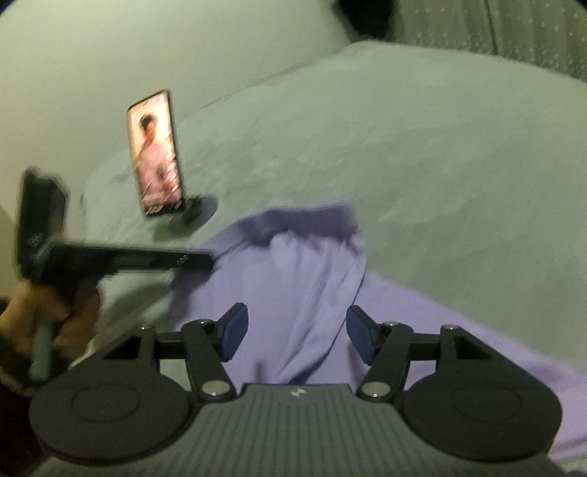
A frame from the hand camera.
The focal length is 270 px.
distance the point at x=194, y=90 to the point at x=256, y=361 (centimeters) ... 176.8
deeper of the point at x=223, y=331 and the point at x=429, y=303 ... point at x=429, y=303
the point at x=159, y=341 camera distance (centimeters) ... 8.4
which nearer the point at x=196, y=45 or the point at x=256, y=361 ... point at x=256, y=361
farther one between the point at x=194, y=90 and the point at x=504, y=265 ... point at x=194, y=90
